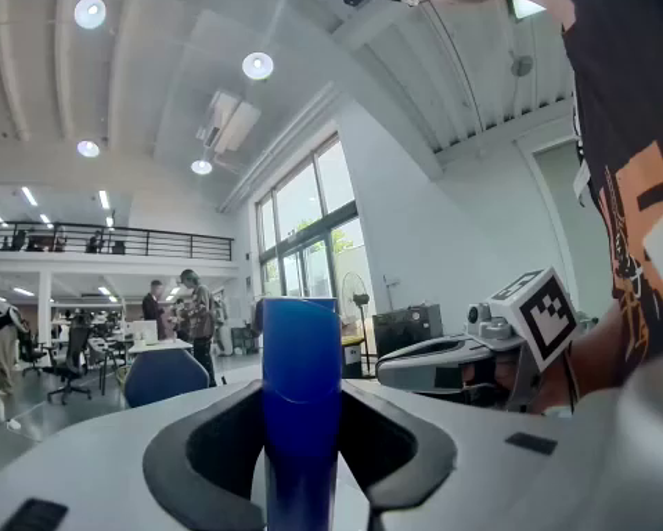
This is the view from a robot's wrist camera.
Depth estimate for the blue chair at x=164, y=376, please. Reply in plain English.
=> Relative to the camera, the blue chair at x=164, y=376 sits at a depth of 2.6 ft.
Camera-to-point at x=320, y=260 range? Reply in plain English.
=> In camera coordinates, the point at x=320, y=260 has a depth of 14.2 ft.
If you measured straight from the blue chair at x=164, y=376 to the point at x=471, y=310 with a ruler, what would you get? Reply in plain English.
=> Measured point to point, the blue chair at x=164, y=376 and the point at x=471, y=310 are 4.2 ft apart.
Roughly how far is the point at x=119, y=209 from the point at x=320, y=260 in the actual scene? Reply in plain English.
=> From the point at x=119, y=209 to the point at x=320, y=260 it is 22.0 ft.
